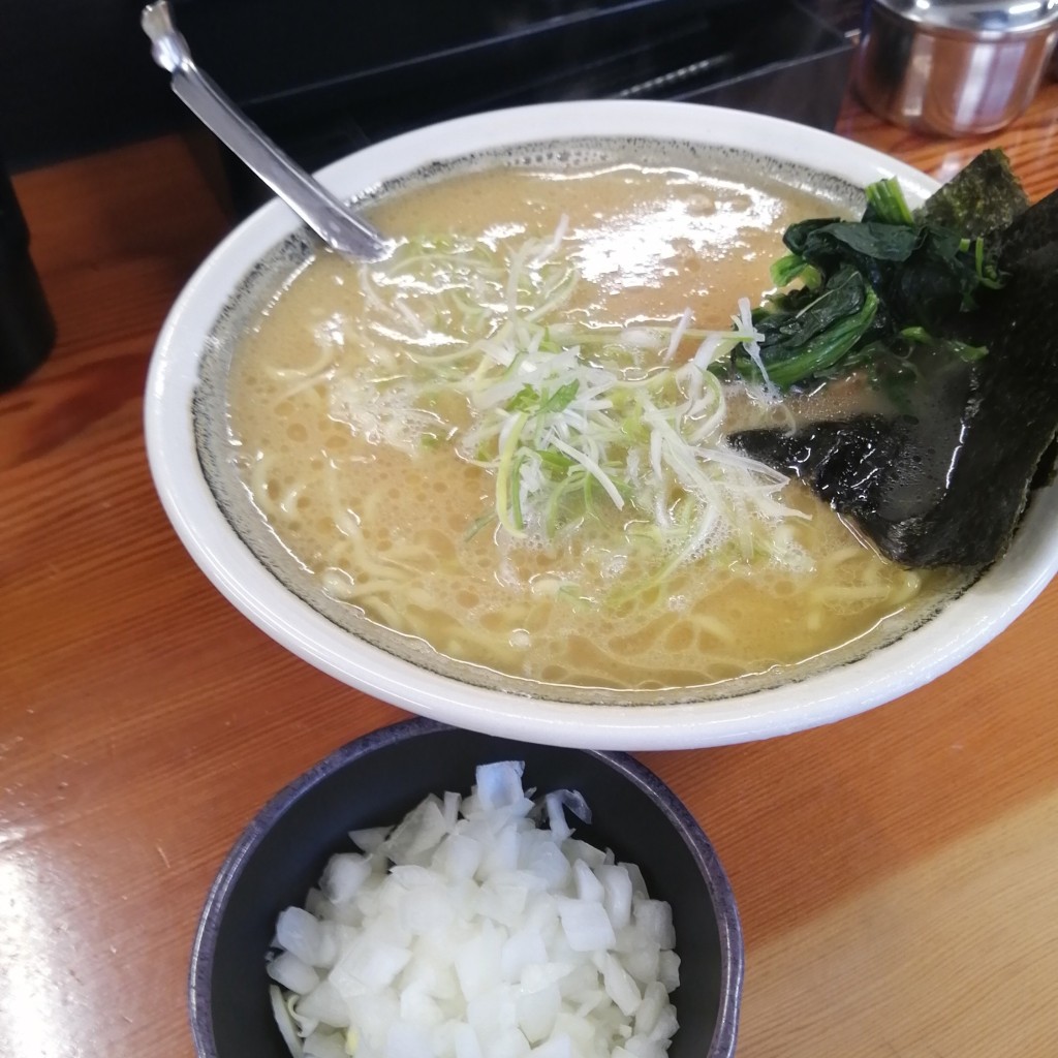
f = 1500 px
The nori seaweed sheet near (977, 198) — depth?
Approx. 38 centimeters.
